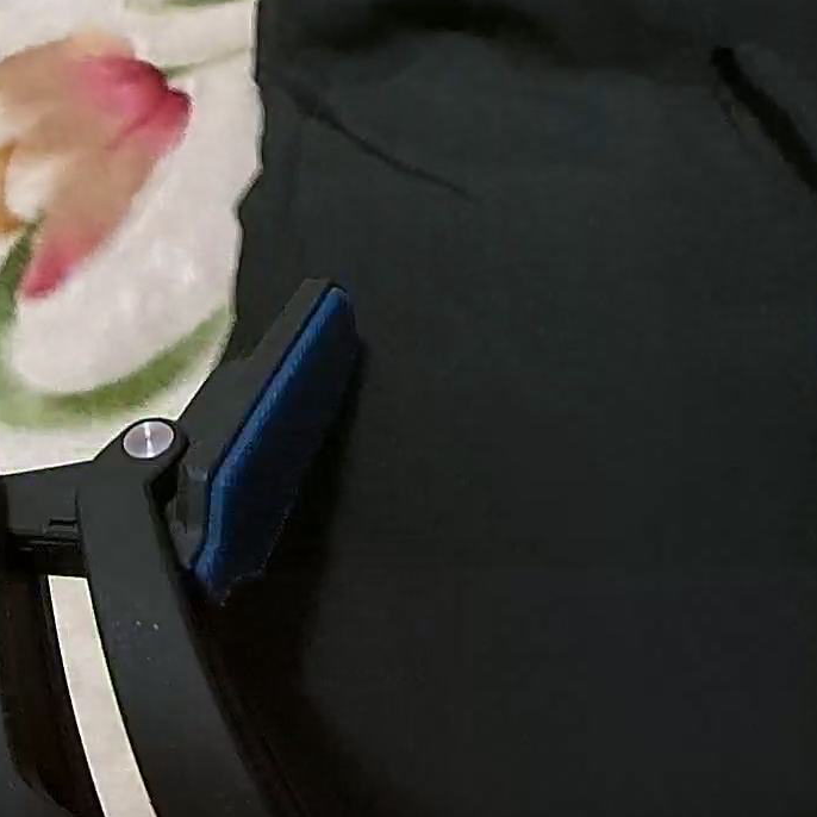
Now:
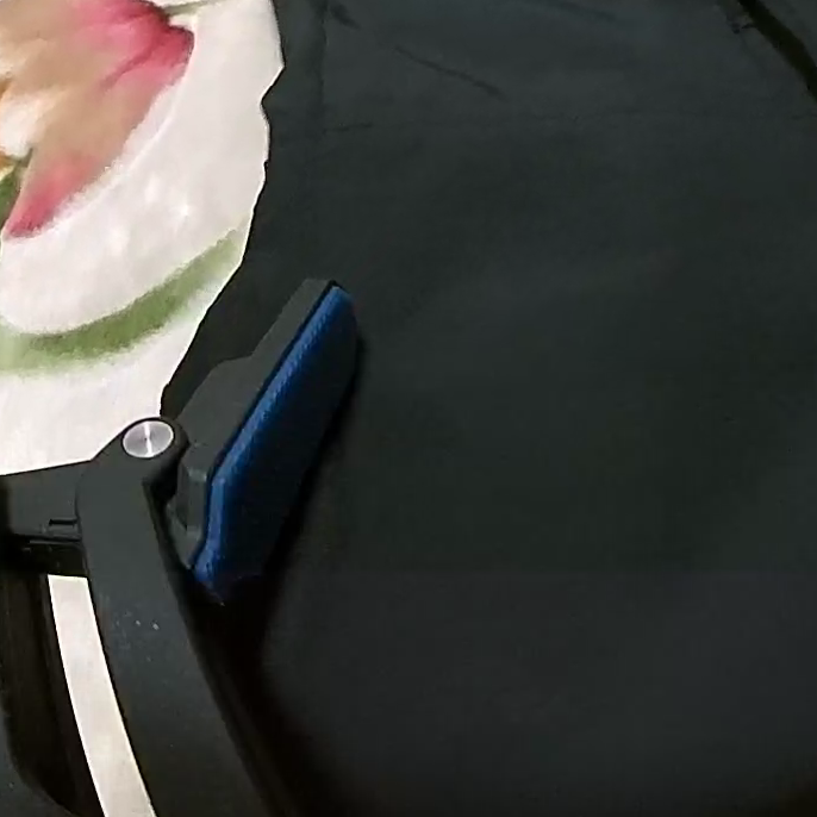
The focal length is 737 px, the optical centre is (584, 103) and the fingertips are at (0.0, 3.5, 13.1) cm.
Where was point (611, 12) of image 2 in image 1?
[597, 72]
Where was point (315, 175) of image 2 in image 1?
[306, 245]
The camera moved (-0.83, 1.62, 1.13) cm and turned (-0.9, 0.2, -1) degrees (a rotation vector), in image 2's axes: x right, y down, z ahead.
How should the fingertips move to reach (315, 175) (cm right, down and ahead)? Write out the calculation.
Same point in image 1: (306, 245)
Lens distortion: too large to triangulate
Depth by eye ≈ 17.7 cm
Right of the camera ≈ -6.8 cm
Down from the camera ≈ 1.8 cm
Offset = (right, down, depth) - fingertips = (-6.8, 1.8, 17.7) - (0.0, 3.5, 13.1) = (-6.8, -1.7, 4.6) cm
Would the fingertips close on that exact spot? no
